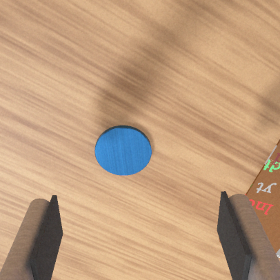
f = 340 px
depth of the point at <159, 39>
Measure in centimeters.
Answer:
Approximately 9.4 cm.
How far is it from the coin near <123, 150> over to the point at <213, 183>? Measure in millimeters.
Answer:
About 35 mm.
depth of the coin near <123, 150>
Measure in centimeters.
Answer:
11.0 cm.
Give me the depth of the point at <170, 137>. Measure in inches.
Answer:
4.3 in or so.
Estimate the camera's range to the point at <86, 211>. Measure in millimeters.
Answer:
The point at <86, 211> sits about 126 mm away.
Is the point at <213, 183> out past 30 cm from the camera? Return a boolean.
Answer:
false
